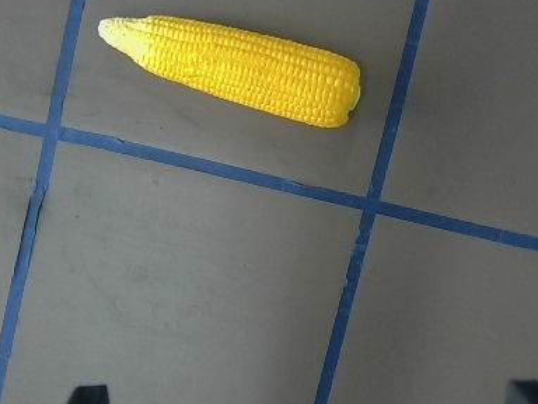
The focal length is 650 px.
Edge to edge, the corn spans 5 centimeters.
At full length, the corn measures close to 18 centimeters.
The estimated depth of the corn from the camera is 43 centimeters.
